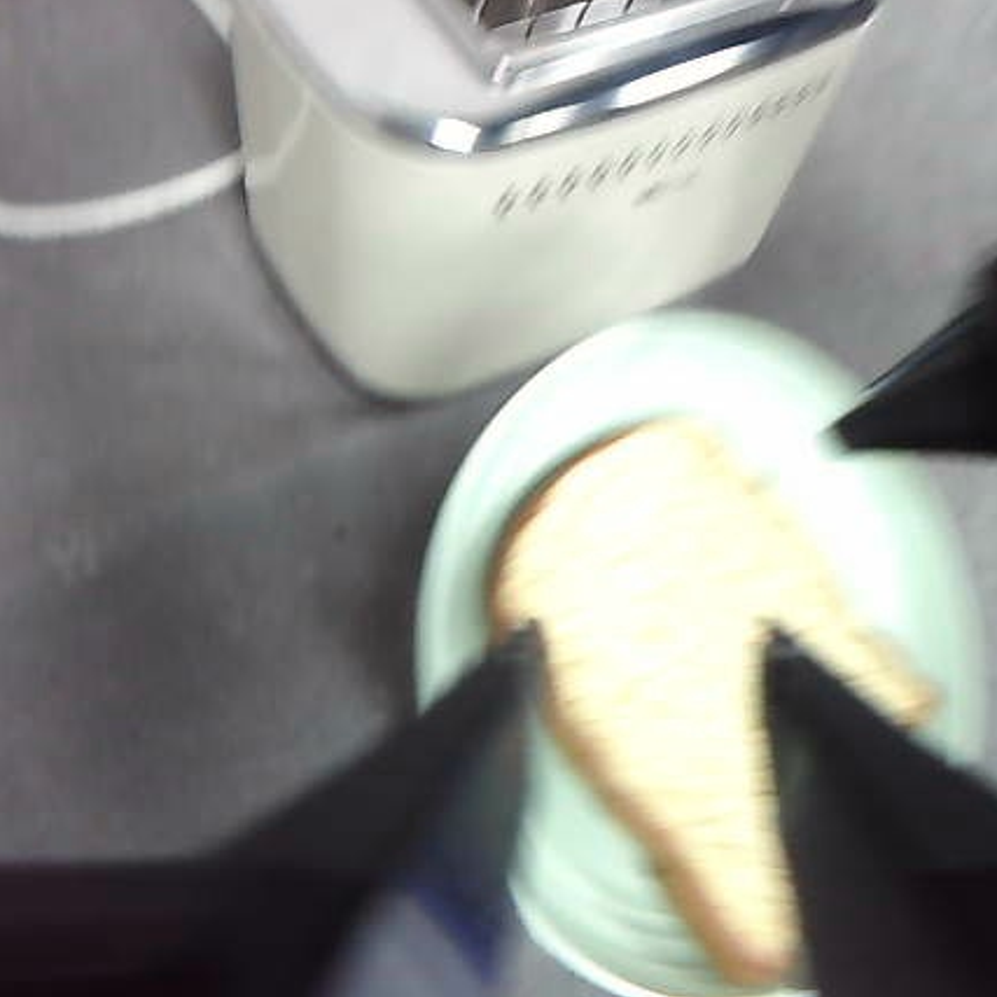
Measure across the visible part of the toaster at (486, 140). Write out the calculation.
True size ~ 24.8 cm
Edge pixels: (241, 140), (811, 140)
Size in pixels = 811 - 241 = 570 px
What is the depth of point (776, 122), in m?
0.449
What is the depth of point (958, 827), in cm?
8.2
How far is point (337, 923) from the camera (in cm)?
7.0
